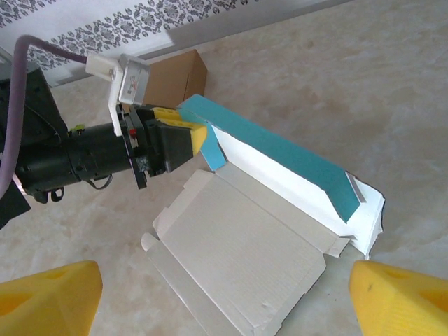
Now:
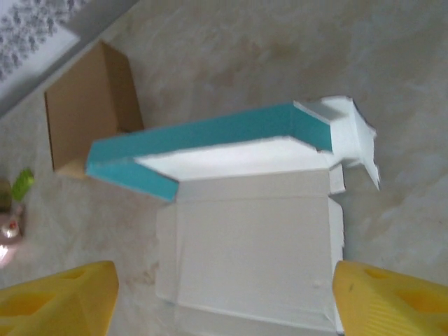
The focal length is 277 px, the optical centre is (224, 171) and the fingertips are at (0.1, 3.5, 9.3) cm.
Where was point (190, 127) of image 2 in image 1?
[262, 132]
